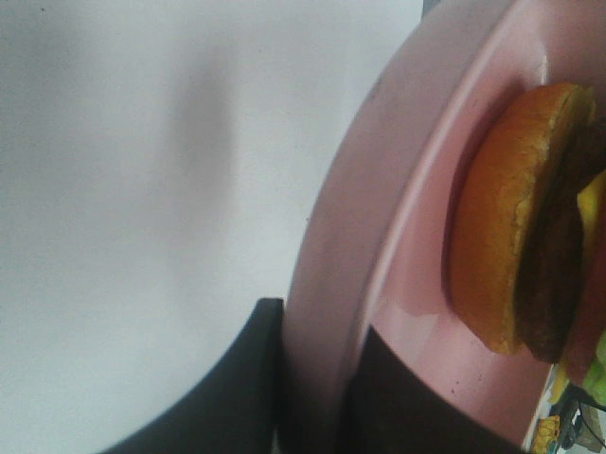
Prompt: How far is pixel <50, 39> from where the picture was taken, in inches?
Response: 5.9

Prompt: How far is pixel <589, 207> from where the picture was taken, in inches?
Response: 5.0

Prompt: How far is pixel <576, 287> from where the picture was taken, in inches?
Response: 5.2

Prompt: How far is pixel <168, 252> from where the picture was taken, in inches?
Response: 7.8

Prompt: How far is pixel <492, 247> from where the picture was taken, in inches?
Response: 5.4

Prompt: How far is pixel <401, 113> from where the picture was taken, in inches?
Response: 3.0

